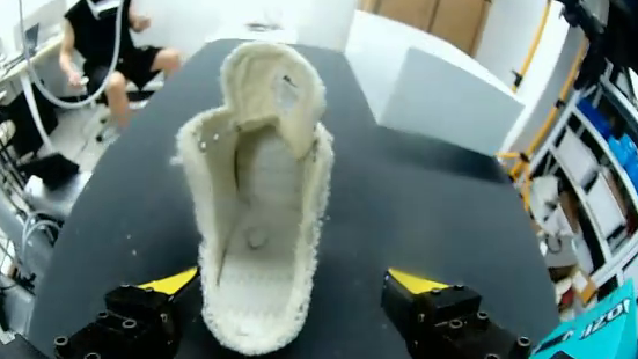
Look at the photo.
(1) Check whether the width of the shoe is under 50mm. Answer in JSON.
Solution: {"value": false}
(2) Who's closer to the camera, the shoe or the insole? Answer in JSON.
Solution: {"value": "insole"}
